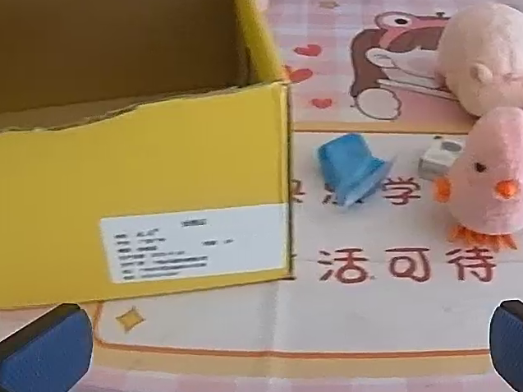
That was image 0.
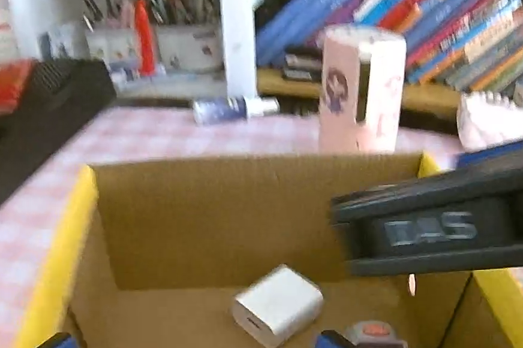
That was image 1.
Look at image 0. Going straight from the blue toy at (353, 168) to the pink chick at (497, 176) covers 0.100 m.
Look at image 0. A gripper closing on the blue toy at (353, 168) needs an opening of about 0.038 m.
